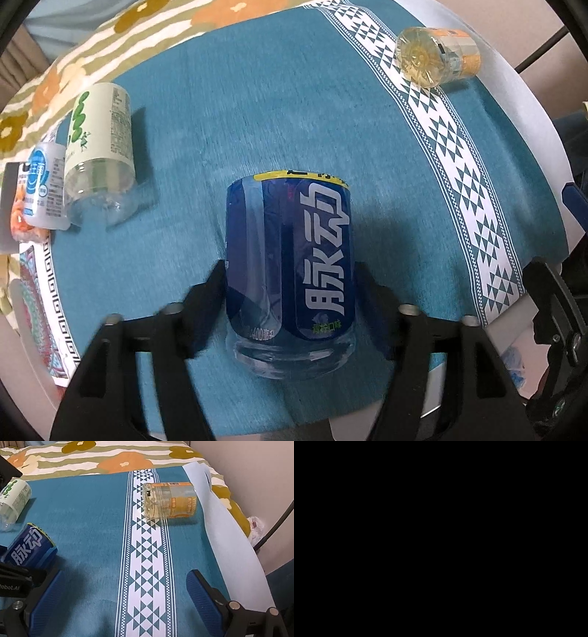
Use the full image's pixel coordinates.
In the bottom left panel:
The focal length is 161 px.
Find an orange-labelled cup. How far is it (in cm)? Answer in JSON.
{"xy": [170, 502], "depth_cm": 23.1}
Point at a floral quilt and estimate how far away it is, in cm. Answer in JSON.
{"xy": [97, 454], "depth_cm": 88.6}
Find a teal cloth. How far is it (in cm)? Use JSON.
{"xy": [84, 532], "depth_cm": 26.1}
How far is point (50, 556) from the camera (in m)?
0.20
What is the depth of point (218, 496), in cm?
46.0
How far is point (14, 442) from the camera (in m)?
1.21
